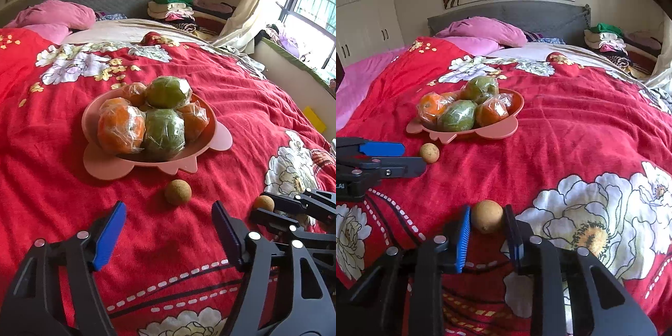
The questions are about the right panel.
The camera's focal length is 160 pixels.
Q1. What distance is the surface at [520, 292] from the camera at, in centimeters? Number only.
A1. 7.6

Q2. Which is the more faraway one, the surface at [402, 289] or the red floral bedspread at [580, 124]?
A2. red floral bedspread at [580, 124]

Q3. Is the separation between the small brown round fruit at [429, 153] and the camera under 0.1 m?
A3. Nope

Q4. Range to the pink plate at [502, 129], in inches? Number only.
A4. 6.3

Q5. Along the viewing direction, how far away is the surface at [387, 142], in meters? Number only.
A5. 0.156

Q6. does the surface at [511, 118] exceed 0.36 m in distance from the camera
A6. Nope

